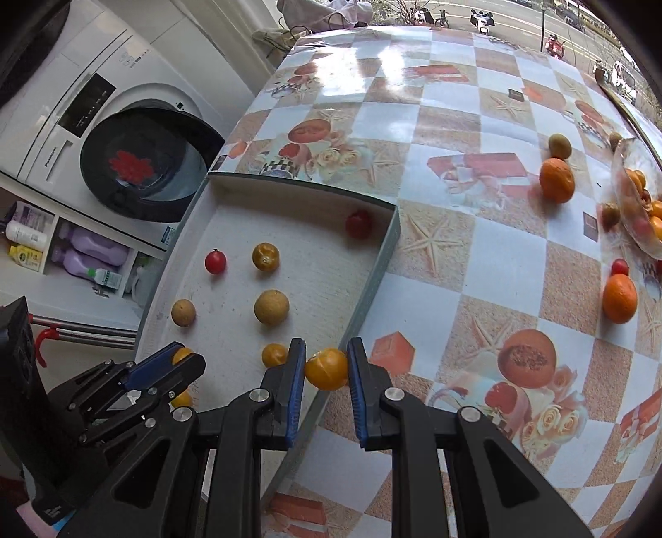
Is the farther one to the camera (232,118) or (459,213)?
(232,118)

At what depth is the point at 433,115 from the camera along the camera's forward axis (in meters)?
0.200

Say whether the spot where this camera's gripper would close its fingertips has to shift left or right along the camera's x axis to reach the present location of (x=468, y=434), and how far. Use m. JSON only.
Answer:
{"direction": "right", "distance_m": 0.041}

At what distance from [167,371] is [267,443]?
0.370 ft

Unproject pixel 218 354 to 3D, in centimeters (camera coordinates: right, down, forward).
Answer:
(-9.7, 6.5, 21.2)

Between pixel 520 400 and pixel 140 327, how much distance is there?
0.359m

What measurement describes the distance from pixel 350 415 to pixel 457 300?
0.112m

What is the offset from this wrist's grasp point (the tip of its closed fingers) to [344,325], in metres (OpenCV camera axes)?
(0.013, -0.006, 0.053)

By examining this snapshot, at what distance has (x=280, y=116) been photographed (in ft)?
0.906

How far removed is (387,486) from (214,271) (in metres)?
0.236

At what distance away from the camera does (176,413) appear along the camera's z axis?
0.065 metres

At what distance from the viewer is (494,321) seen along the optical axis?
14.7cm

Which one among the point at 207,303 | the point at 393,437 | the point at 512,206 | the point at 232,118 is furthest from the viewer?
the point at 232,118

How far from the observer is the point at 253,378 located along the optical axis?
0.195 metres

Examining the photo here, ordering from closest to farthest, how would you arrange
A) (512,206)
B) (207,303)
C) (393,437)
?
1. (393,437)
2. (512,206)
3. (207,303)

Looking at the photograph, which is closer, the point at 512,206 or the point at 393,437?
the point at 393,437

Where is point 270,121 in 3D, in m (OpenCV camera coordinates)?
(-0.071, -0.212, 0.281)

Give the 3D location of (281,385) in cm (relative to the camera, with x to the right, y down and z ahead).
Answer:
(-1.6, 3.7, 8.6)

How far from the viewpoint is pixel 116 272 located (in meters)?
0.732

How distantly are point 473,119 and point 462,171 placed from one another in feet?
0.254

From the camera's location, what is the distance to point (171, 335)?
0.243 meters

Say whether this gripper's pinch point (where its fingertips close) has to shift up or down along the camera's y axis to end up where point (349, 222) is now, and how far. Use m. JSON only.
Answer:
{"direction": "up", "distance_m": 0.082}

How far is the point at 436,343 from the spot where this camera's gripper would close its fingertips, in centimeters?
8.1

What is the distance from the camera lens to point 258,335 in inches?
7.97

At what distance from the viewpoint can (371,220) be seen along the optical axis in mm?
183

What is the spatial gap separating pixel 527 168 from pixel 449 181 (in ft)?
0.274

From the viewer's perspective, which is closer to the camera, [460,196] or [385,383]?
[385,383]
